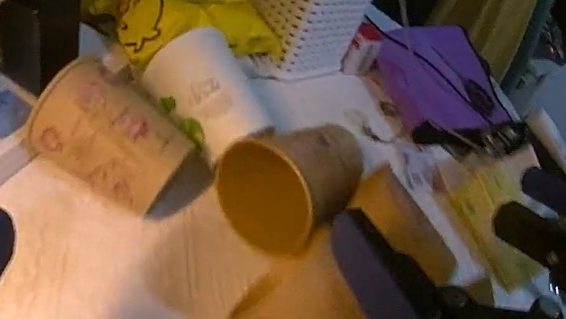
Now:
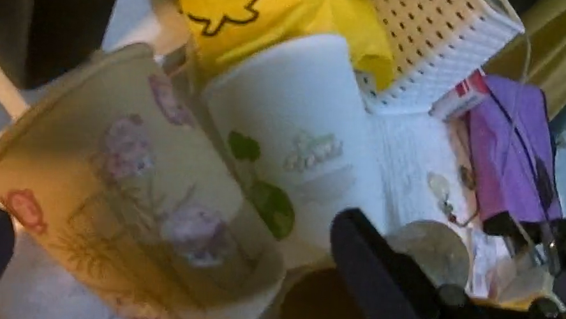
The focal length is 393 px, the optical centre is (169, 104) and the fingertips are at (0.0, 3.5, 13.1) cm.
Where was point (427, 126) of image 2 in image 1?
[340, 80]
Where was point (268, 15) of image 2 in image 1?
[165, 29]
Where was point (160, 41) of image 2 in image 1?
[112, 63]
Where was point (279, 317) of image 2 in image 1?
[217, 197]
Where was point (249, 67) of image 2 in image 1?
[158, 59]
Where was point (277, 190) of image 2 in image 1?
[192, 120]
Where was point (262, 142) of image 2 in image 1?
[175, 96]
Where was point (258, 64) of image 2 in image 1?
[161, 56]
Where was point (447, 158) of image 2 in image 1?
[363, 98]
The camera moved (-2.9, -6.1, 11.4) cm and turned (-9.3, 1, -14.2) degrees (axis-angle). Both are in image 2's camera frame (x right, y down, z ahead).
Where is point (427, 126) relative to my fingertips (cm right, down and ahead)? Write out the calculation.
Same point in image 1: (340, 80)
Lens distortion: too large to triangulate
Estimated depth ~ 27.2 cm
Right of the camera ~ 21.3 cm
Down from the camera ~ 1.8 cm
Offset = (right, down, depth) - fingertips = (21.3, 1.8, 27.2) - (0.0, 3.5, 13.1) = (21.3, -1.7, 14.1) cm
Would closing now pinch that exact spot? no
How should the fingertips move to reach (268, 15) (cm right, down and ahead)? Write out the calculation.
Same point in image 1: (165, 29)
Lens distortion: small
Without the rotation = (165, 29) rotated by (9.3, -1, 14.2) degrees = (185, -39)
Parallax in x = 185 - 268 = -83 px
Pixels from centre = 185 - 169 = 16 px
Depth = (focal length * move right - pixels from centre * move ahead) / parallax = (393 * (-2.9) - 16 * 11.4) / (-83) = (-1139.7 - 182.4) / (-83) = -1322.1 / (-83) = 15.9 cm
Right of the camera ~ 4.2 cm
Down from the camera ~ -3.7 cm
Offset = (right, down, depth) - fingertips = (4.2, -3.7, 15.9) - (0.0, 3.5, 13.1) = (4.2, -7.2, 2.8) cm
Would closing now pinch that exact spot? no
